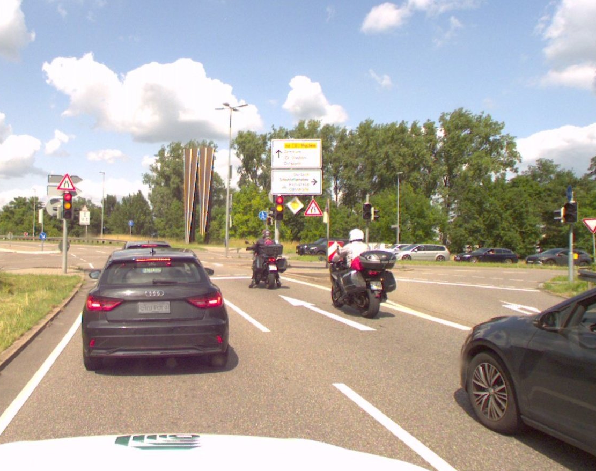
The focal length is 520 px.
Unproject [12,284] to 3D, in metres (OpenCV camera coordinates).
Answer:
(-7.94, 1.36, 13.05)

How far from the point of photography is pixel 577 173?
92986 millimetres

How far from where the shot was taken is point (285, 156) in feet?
79.8

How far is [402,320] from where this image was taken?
34.0 feet

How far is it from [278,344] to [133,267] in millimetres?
2399

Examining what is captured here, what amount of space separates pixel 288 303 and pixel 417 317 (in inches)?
103

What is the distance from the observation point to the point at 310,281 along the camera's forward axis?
17.8 meters

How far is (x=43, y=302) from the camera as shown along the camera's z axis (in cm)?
1028

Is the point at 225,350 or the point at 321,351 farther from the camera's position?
the point at 321,351

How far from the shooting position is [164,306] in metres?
5.76

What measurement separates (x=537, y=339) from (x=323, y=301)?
337 inches

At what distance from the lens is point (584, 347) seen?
3902mm

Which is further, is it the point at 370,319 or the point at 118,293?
the point at 370,319

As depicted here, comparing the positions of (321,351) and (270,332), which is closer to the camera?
(321,351)

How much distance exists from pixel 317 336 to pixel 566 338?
15.3 ft

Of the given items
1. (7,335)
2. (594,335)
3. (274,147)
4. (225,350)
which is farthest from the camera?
(274,147)

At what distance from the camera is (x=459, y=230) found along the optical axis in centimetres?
8829

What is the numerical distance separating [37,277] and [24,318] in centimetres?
967

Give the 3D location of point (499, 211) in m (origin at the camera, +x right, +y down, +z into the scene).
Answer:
(26.36, -3.32, 84.24)

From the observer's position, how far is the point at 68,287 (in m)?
13.5

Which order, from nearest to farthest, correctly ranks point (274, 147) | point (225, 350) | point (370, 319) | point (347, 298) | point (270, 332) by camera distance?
point (225, 350) < point (270, 332) < point (370, 319) < point (347, 298) < point (274, 147)

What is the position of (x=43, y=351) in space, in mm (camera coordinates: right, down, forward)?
(-3482, 1590, 6512)

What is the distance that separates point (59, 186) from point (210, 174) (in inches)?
1701
